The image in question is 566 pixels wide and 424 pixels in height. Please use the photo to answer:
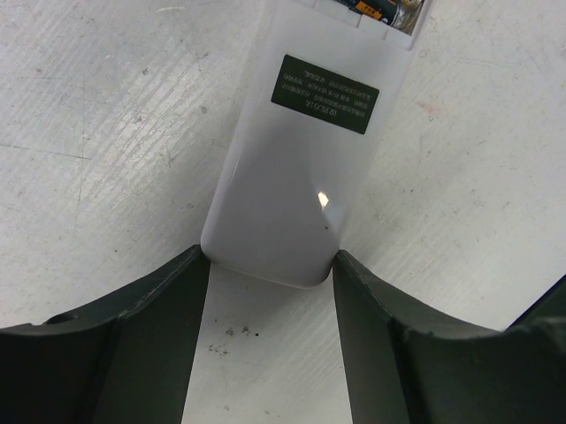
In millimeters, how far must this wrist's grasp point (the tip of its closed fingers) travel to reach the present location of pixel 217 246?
25

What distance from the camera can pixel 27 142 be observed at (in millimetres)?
130

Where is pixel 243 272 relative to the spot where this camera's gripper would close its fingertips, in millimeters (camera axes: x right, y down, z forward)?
(-10, 6, -8)

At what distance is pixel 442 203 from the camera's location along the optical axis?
6.48 inches

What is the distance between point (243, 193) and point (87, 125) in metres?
0.065

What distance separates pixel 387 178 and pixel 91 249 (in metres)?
0.132

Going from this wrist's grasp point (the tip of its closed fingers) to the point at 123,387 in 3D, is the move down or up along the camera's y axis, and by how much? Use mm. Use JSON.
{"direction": "down", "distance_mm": 18}

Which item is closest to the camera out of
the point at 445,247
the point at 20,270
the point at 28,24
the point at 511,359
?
the point at 511,359

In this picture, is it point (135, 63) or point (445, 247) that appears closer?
point (135, 63)

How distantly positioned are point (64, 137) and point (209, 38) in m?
0.067

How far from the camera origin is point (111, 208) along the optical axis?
0.465 ft

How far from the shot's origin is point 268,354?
17.2cm

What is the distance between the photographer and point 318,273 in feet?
0.469

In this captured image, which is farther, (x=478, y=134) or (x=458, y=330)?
(x=478, y=134)

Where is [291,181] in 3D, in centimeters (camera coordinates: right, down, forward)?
(0.4, -1.3, 13.2)

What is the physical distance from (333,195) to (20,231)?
0.126m

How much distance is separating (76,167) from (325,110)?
9.9 cm

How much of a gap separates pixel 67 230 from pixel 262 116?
0.303ft

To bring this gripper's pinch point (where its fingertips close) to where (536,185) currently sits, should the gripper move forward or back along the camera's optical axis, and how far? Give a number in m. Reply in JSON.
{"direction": "forward", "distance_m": 0.021}

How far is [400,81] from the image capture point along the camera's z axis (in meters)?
0.130

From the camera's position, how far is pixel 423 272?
173mm

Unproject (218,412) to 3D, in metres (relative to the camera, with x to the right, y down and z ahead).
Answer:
(-0.032, 0.101, 0.177)

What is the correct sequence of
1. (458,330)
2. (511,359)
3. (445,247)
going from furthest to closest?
(445,247), (458,330), (511,359)

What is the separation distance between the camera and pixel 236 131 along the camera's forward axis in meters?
0.131

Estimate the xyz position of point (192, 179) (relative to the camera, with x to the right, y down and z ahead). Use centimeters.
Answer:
(-3.7, -1.5, 14.4)

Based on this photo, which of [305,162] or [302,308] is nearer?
[305,162]

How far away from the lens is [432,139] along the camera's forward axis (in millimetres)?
155
